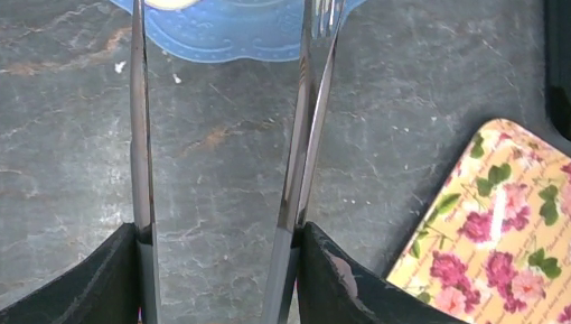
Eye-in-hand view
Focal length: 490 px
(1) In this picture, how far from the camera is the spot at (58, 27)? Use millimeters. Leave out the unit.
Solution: 370
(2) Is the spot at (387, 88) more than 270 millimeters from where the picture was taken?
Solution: yes
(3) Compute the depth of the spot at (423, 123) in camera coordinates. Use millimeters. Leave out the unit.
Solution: 441
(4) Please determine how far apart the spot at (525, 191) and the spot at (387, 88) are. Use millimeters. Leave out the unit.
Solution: 159
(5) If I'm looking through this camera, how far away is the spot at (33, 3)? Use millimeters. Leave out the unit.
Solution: 364
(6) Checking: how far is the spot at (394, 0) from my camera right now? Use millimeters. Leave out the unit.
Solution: 423
